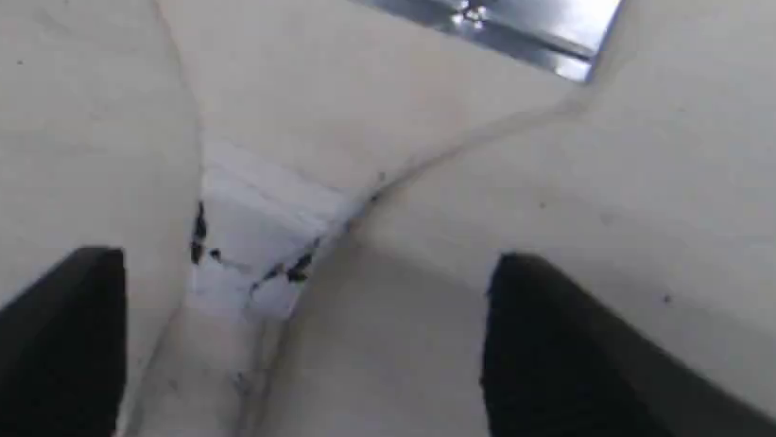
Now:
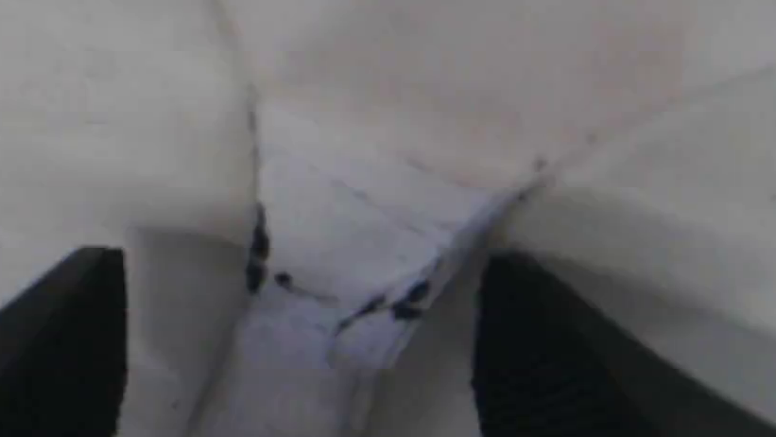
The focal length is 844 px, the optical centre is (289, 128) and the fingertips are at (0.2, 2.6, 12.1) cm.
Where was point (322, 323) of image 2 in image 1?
[241, 285]
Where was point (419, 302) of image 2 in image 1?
[304, 269]
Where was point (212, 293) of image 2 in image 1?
[167, 265]
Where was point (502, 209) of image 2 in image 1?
[361, 206]
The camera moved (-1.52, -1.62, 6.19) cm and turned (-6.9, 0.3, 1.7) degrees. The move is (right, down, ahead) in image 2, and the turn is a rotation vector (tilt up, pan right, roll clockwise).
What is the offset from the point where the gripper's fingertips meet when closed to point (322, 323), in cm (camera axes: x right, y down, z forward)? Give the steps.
In image 1: (241, 285)
Lens distortion: small
Without the rotation = (241, 285) rotated by (6.9, -0.3, -1.7) degrees = (240, 183)
Shift in y = 183 - 323 = -140 px
Pixels from centre = 183 - 128 = 55 px
Depth = (focal length * move down - pixels from centre * move ahead) / shift = (844 * (-1.62) - 55 * 6.19) / (-140) = (-1367.28 - 340.45) / (-140) = -1707.73 / (-140) = 12.2 cm
Right of the camera = (x - centre x) * depth / focal length = (322 - 289) * 12.2 / 844 = 0.5 cm
Down from the camera = (y - centre y) * depth / focal length = (323 - 128) * 12.2 / 844 = 2.8 cm
Offset = (right, down, depth) - fingertips = (0.5, 2.8, 12.2) - (0.2, 2.6, 12.1) = (0.3, 0.2, 0.1) cm
Between the fingers? yes
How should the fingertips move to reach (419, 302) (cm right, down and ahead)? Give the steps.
In image 1: (304, 269)
Lens distortion: small
Without the rotation = (304, 269) rotated by (6.9, -0.3, -1.7) degrees = (302, 166)
Shift in y = 166 - 302 = -136 px
Pixels from centre = 166 - 128 = 38 px
Depth = (focal length * move down - pixels from centre * move ahead) / shift = (844 * (-1.62) - 38 * 6.19) / (-136) = (-1367.28 - 235.22) / (-136) = -1602.5 / (-136) = 11.8 cm
Right of the camera = (x - centre x) * depth / focal length = (419 - 289) * 11.8 / 844 = 1.8 cm
Down from the camera = (y - centre y) * depth / focal length = (302 - 128) * 11.8 / 844 = 2.4 cm
Offset = (right, down, depth) - fingertips = (1.8, 2.4, 11.8) - (0.2, 2.6, 12.1) = (1.6, -0.2, -0.3) cm
Between the fingers? yes
